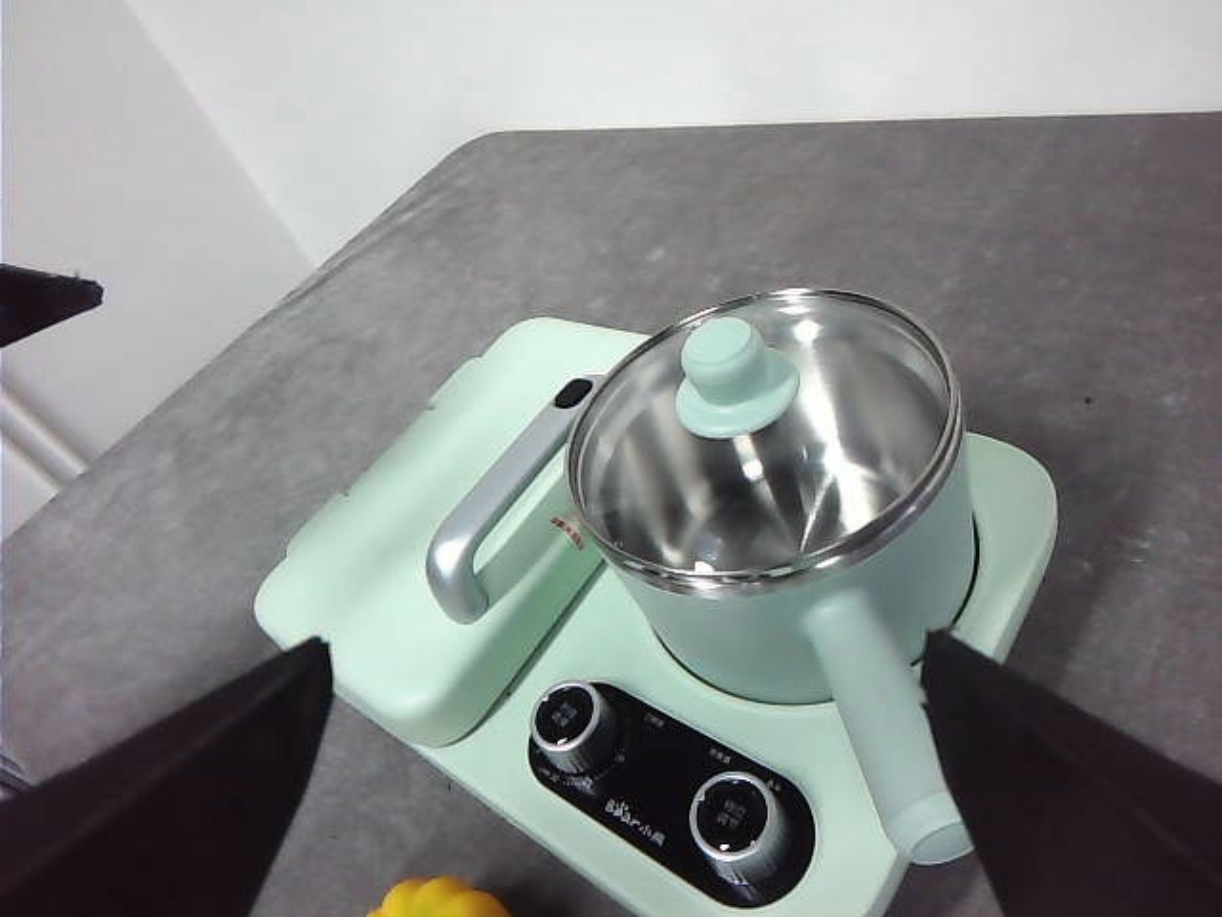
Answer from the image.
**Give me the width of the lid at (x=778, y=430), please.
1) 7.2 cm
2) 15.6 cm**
2

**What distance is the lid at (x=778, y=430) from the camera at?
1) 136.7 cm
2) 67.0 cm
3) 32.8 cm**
3

